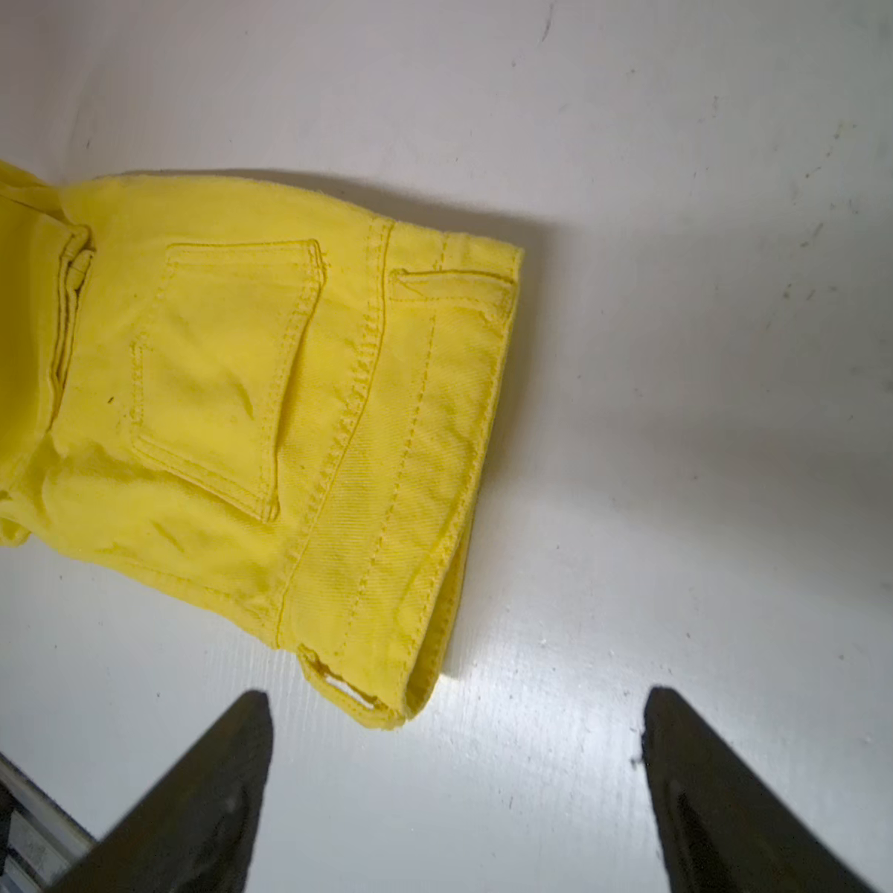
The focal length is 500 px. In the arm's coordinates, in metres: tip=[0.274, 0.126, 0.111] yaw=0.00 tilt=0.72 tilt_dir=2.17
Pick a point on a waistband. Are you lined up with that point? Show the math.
Waistband: pixel (421, 432)
Where the gripper would land if lowered straight down: (565, 610)
Error right in the image ≈ -0.047 m
Error up in the image ≈ 0.061 m
Image right, in the arm's axes = (cos(yaw), sin(yaw)) = (cos(0.00), sin(0.00)) = (1.000, 0.000)
Image up, in the arm's axes = (-sin(yaw), cos(yaw)) = (0.000, 1.000)
Move = error right × image right + error up × image up = -0.047 × (1.000, 0.000) + 0.061 × (0.000, 1.000) = (-0.047, 0.061) m
Goal = tip + move = (0.274, 0.126) + (-0.047, 0.061) = (0.227, 0.187) m
Distance to move = √((-0.047)² + 0.061²) = 0.077 m
Lined up (within 0.02 m)? 0.077 ≥ 0.02, so no
